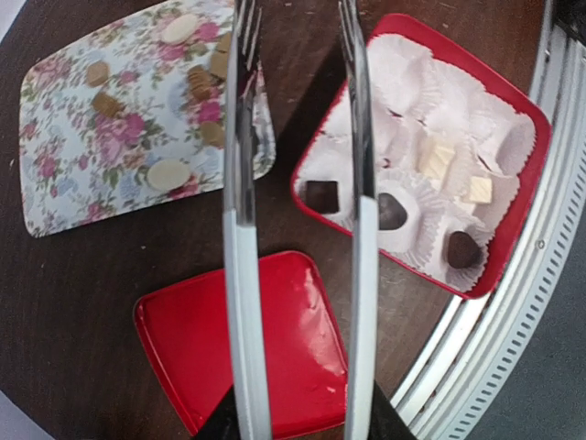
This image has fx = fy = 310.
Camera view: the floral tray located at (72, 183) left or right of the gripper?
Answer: left
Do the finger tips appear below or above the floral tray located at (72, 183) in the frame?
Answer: below
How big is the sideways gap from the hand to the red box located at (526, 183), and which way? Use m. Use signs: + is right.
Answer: 0.196
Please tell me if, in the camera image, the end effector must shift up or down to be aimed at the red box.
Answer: up
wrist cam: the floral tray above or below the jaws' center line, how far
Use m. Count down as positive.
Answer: -0.022
